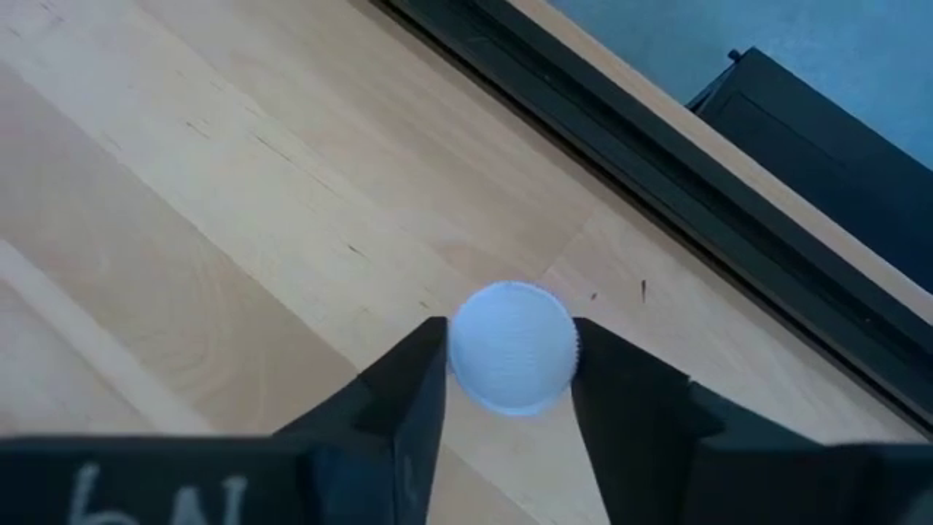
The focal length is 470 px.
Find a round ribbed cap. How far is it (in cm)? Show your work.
Location: (510, 394)
Endpoints: (513, 280), (513, 416)
Apparent span = 416 − 280 = 136 px
Physical span ≈ 2.7 cm
Distance from the camera = focal length × physical span / apparent span = 470 × 2.7 / 136 = 9.3 cm
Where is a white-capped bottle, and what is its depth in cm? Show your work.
Location: (510, 347)
Endpoints: (513, 280), (513, 416)
Apparent span = 416 − 280 = 136 px
Physical span ≈ 2.7 cm
Distance from the camera = focal length × physical span / apparent span = 470 × 2.7 / 136 = 9.3 cm
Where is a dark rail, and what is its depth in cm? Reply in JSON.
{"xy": [700, 162], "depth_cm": 13.7}
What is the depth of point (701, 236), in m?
0.14
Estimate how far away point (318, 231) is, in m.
0.16
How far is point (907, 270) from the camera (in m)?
0.46
